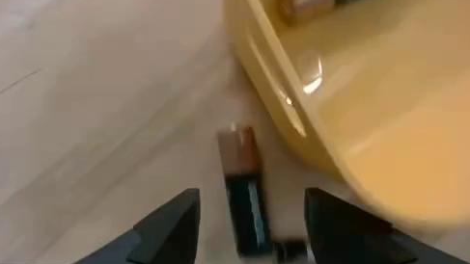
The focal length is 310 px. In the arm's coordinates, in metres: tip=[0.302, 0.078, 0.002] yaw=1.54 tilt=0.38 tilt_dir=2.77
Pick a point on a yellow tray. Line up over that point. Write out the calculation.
Yellow tray: pixel (394, 83)
Where the gripper would land: (250, 199)
Error right in the picture ≈ 0.064 m
Error up in the picture ≈ 0.047 m
Picture right, in the arm's axes = (cos(yaw), sin(yaw)) = (cos(1.54), sin(1.54)) = (0.031, 1.000)
Picture up, in the arm's axes = (-sin(yaw), cos(yaw)) = (-1.000, 0.031)
Move = error right × picture right + error up × picture up = 0.064 × (0.031, 1.000) + 0.047 × (-1.000, 0.031) = (-0.045, 0.065) m
Target = tip + move = (0.302, 0.078) + (-0.045, 0.065) = (0.257, 0.143) m
Distance to move = √((-0.045)² + 0.065²) = 0.079 m
Already lined up (within 0.02 m)? 0.079 ≥ 0.02, so no
